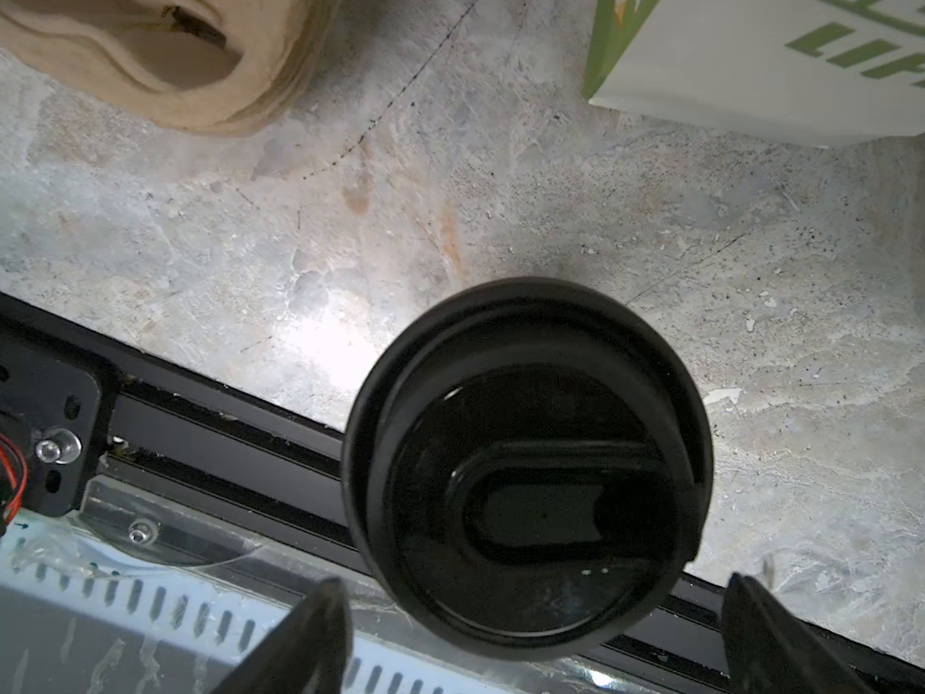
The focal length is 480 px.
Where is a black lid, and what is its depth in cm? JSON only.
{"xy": [527, 438], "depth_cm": 10.0}
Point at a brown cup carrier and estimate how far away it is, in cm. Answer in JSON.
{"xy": [170, 7], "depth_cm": 17.3}
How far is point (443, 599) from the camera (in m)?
0.107
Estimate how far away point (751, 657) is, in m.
0.079
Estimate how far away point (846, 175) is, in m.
0.213
